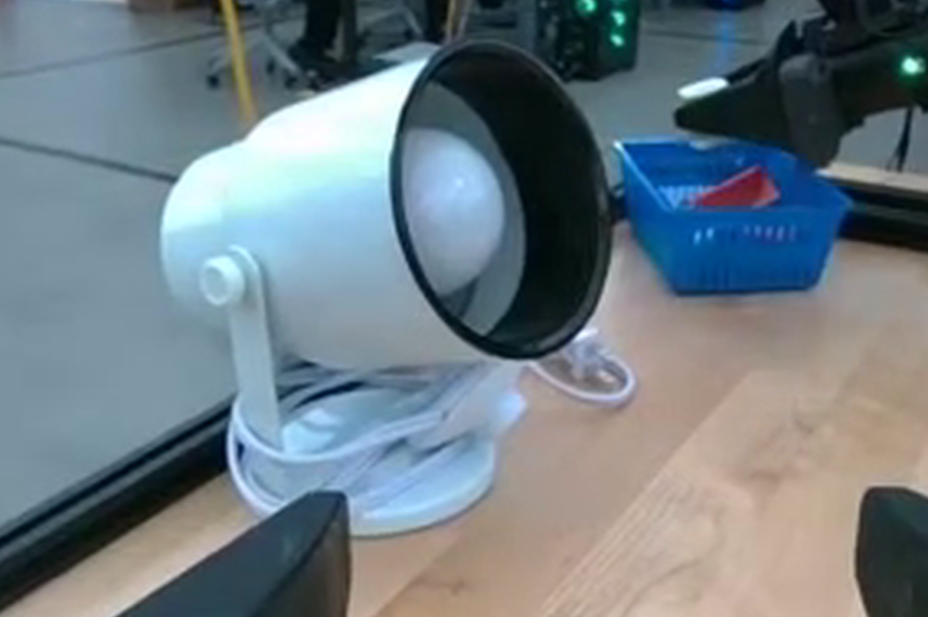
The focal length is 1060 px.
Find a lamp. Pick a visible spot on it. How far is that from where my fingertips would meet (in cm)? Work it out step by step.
Where the fingertips would meet: pixel (600, 525), depth ≈ 11.0 cm
Lamp: pixel (380, 233), depth ≈ 32.1 cm
Forward = object depth − fingertip depth = 32.1 − 11.0 = 21.1 cm
Right of the fingertips ≈ -4.7 cm
Down from the fingertips ≈ -5.2 cm
Straight-line distance = √(forward² + right² + down²) = √(21.1² + (-4.7)² + (-5.2)²) = 22.2 cm
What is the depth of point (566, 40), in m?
4.78
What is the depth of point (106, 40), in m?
5.18
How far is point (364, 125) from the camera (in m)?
0.33
